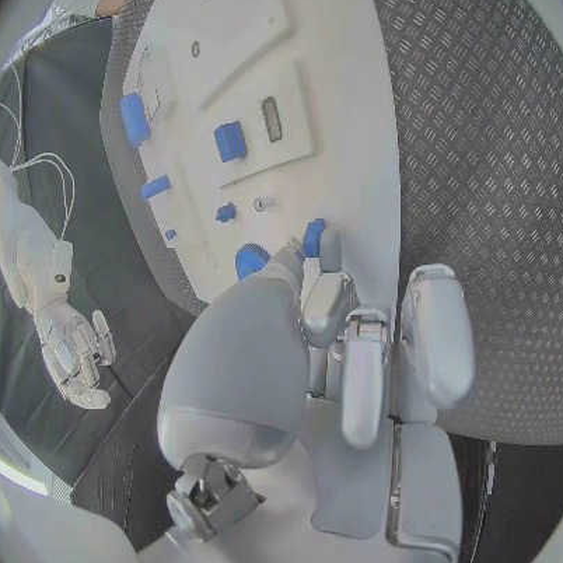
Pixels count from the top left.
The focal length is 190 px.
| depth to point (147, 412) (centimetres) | 79.7 |
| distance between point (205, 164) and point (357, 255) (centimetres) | 16.3 |
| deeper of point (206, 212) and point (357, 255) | point (206, 212) |
